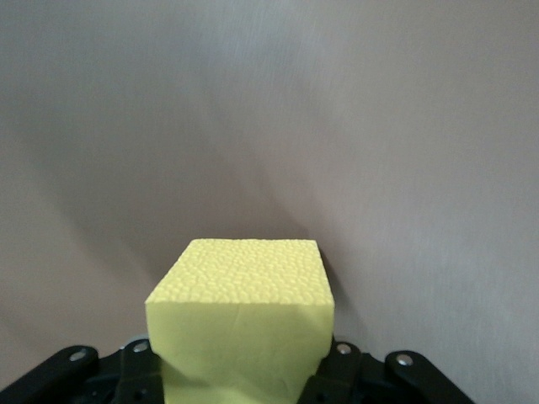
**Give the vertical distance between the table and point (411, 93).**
Roughly 0.0 inches

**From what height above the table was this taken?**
Roughly 6.6 inches

